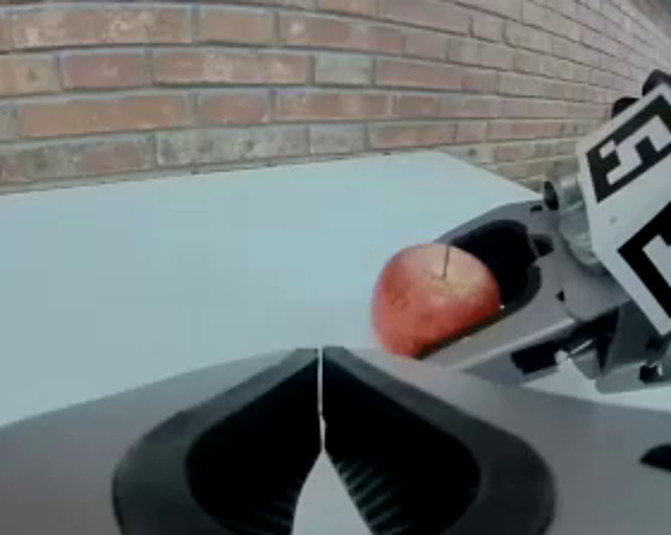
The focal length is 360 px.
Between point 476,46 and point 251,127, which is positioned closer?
point 251,127

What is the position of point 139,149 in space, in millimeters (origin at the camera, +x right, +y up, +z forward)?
(-275, 156, 443)

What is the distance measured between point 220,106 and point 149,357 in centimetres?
37.9

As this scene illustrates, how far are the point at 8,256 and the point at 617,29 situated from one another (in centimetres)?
172.8

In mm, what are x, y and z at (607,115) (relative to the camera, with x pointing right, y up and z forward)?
(1099, 549, 1156)

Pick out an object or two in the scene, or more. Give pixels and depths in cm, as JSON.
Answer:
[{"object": "apple", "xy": [435, 297], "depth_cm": 19.9}]

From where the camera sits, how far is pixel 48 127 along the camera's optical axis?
1.197 ft

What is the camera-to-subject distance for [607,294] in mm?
143

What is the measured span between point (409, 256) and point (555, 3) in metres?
0.989

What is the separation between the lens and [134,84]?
0.393 meters

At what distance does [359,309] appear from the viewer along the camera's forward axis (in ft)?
1.007

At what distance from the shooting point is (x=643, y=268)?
0.113m

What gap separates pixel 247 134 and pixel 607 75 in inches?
53.10

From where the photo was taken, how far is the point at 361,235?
1.350 feet

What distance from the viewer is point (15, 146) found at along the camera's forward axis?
0.353 m

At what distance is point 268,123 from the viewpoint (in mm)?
520

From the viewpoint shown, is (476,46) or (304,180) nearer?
(304,180)

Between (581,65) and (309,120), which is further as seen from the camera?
(581,65)
